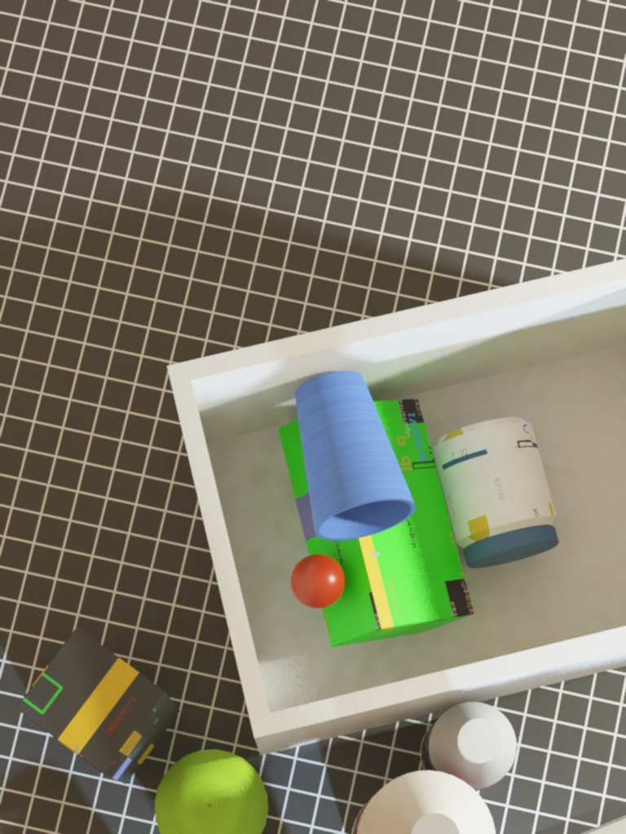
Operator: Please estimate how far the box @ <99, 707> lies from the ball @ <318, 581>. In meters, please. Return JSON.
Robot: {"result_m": 0.19}
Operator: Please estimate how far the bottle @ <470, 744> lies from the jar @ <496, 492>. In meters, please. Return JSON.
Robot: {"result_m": 0.22}
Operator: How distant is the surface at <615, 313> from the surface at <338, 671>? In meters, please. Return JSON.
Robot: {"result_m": 0.35}
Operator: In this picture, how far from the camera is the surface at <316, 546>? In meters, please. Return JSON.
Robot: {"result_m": 1.53}
